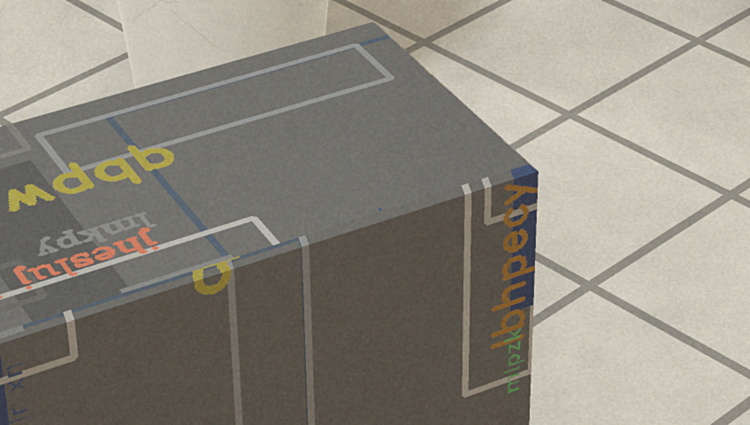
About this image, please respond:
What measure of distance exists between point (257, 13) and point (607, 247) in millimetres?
102

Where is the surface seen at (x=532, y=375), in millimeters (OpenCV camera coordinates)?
(35, 36, 503)

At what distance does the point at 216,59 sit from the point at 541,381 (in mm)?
125

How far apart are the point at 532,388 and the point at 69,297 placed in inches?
10.59

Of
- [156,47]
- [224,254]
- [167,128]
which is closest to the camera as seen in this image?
[224,254]

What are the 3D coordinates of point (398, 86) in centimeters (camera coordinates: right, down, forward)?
(0.3, -1.5, 27.5)

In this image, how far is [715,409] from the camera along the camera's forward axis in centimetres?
49.3

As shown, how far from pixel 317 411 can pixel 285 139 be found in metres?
0.03

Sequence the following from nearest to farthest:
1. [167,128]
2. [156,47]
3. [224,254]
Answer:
1. [224,254]
2. [167,128]
3. [156,47]

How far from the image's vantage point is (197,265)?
245mm

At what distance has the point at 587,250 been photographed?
54.2 centimetres

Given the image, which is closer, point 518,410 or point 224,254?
point 224,254

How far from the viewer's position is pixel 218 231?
250 millimetres

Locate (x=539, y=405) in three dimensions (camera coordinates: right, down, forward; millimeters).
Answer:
(35, 42, 495)

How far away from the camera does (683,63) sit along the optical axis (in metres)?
0.61

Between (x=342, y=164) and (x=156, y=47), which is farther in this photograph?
(x=156, y=47)

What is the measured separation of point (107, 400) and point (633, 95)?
1.209 ft

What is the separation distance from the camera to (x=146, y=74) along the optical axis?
581 mm

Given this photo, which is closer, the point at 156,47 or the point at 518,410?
the point at 518,410

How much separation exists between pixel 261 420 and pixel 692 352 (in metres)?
0.26

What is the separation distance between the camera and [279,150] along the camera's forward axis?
0.26 metres

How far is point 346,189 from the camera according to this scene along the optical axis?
0.843 ft

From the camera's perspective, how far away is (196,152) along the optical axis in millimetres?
263
